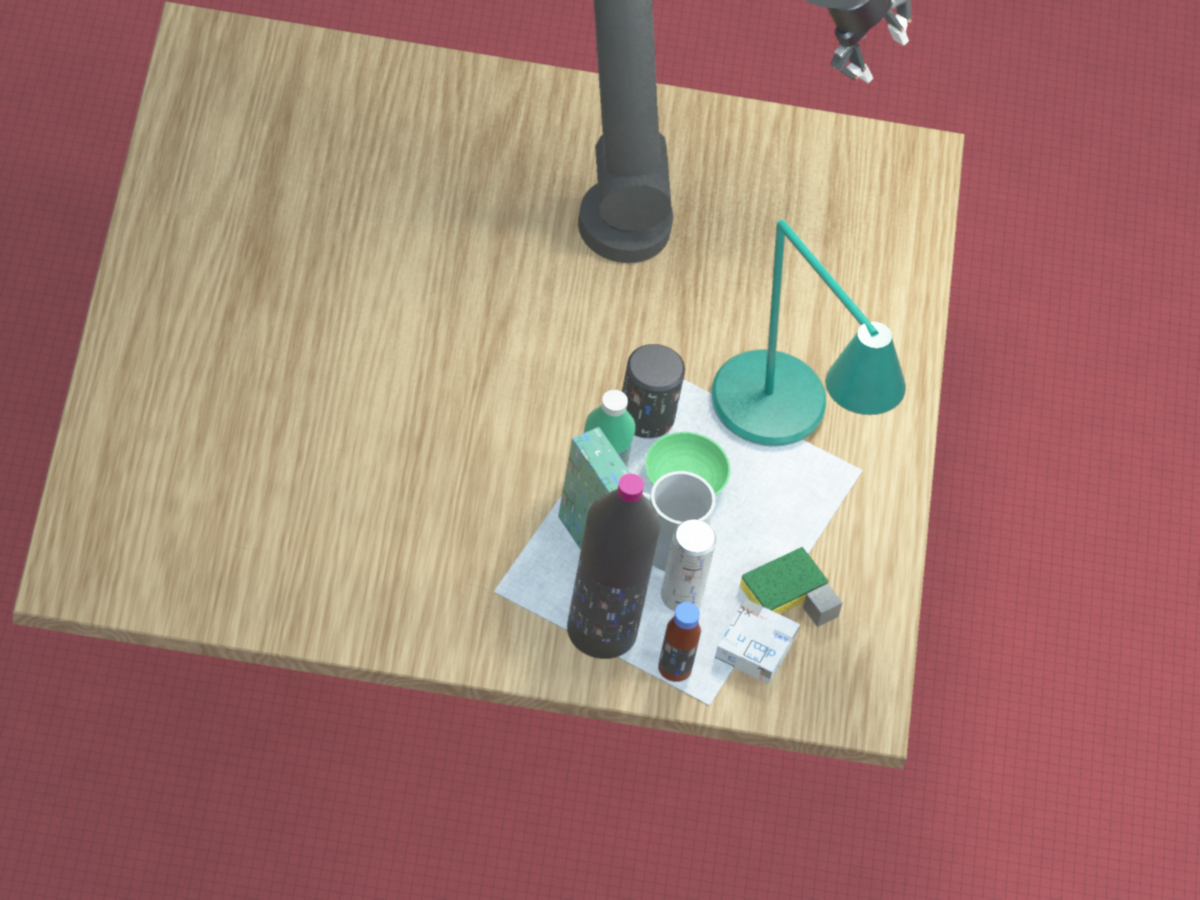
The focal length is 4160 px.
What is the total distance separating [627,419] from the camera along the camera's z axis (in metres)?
5.112

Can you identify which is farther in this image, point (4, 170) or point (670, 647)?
point (4, 170)

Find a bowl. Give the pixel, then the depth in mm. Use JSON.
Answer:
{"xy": [689, 459], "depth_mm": 5261}

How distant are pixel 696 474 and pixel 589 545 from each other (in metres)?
0.367

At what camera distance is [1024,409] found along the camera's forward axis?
20.195ft

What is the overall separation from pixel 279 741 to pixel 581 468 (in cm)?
83.5

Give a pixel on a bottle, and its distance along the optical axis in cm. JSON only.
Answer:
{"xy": [613, 571], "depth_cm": 492.3}

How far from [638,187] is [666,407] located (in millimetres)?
302

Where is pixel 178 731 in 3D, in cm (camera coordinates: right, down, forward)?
(-57.5, 38.4, 567.5)

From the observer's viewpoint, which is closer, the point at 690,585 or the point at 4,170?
the point at 690,585

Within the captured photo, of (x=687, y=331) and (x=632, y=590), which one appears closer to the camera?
(x=632, y=590)

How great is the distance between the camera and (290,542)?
5.129 metres

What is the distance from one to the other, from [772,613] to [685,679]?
0.454 ft

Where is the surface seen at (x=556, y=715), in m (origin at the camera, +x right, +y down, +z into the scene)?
(-0.060, 0.367, 5.757)

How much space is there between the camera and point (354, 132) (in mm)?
5520

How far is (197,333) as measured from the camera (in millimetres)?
5299

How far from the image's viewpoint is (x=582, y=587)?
498.6 cm

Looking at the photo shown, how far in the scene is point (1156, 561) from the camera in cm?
602.1

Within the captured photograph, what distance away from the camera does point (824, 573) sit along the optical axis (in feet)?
17.025
